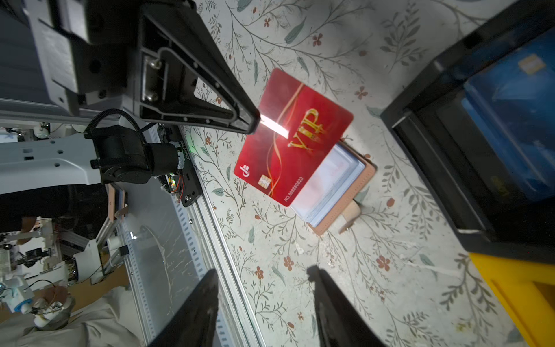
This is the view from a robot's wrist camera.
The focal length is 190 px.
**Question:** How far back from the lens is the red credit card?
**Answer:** 12.4 centimeters

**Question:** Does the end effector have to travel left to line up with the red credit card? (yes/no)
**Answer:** no

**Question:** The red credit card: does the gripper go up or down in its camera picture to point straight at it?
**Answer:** up

